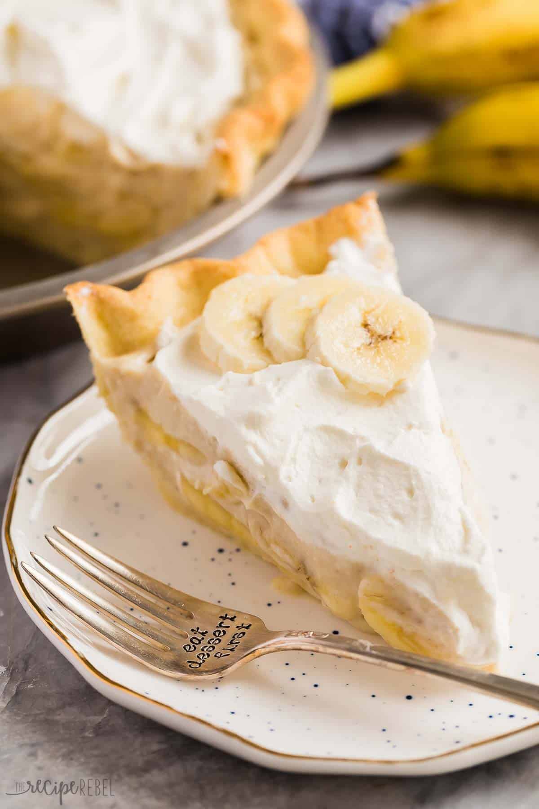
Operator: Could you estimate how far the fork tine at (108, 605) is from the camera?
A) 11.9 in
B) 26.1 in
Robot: A) 11.9 in
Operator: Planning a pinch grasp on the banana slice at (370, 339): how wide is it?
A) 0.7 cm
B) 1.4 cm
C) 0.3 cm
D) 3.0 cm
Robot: D) 3.0 cm
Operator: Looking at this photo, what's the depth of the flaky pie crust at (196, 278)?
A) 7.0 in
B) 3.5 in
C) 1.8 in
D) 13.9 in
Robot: D) 13.9 in
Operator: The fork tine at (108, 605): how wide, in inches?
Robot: 0.1 in
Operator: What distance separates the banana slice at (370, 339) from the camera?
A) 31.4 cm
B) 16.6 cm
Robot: A) 31.4 cm
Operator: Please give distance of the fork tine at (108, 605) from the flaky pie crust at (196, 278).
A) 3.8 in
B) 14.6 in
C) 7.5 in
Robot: A) 3.8 in
